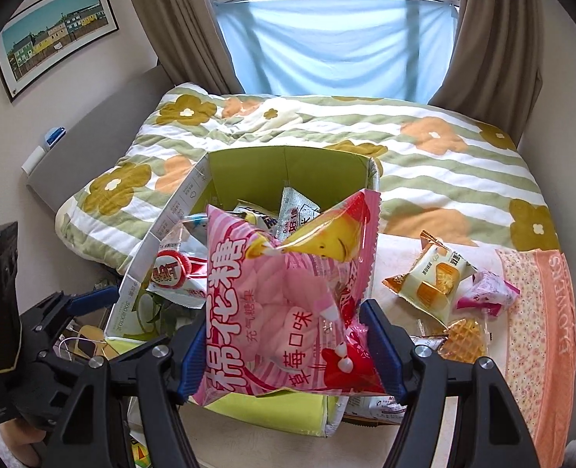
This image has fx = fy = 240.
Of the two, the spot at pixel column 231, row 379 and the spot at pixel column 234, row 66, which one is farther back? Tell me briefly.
The spot at pixel column 234, row 66, I'd say.
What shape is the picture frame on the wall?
The picture frame is rectangular.
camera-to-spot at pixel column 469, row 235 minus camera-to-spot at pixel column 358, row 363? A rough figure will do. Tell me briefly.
41 centimetres behind.
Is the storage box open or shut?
The storage box is open.
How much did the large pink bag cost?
I can't tell the bag's price from the photo.
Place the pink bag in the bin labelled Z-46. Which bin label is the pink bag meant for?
The pink bag is meant for the bin labelled Z-46.
